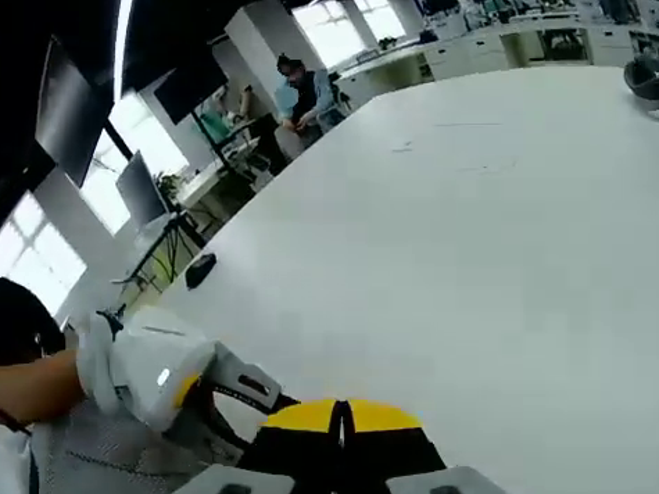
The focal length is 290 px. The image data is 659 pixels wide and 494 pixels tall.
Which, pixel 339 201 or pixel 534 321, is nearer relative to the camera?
pixel 534 321

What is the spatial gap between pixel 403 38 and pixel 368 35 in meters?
0.610

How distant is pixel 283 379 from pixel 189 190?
7.864 ft

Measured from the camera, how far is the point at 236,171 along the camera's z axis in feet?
7.338

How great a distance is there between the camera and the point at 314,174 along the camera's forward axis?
765 mm

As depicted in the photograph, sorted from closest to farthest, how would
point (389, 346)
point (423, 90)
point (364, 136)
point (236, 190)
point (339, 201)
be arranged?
point (389, 346) < point (339, 201) < point (364, 136) < point (423, 90) < point (236, 190)

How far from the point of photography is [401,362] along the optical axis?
0.245 meters

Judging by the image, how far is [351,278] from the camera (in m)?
0.372

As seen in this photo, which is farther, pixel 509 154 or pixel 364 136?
pixel 364 136

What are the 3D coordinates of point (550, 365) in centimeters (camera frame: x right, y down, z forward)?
(17.0, 8.9, 16.5)

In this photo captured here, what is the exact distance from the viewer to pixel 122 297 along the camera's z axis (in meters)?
3.627

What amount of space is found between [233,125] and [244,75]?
278.7 centimetres

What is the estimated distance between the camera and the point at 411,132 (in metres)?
0.660

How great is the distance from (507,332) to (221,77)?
2.111 m

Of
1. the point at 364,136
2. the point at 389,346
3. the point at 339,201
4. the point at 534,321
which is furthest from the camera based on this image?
the point at 364,136

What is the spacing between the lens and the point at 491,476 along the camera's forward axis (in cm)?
13.0

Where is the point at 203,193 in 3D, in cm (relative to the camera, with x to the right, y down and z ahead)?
(-99.8, -43.3, 214.8)

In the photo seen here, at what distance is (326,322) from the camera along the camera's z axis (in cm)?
33.5

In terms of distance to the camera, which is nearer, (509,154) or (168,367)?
(168,367)

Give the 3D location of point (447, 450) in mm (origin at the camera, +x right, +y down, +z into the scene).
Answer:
(86, 148, 164)

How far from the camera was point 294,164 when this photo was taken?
962mm

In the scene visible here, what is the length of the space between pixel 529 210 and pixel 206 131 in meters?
2.061

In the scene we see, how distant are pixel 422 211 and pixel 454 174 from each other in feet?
0.326
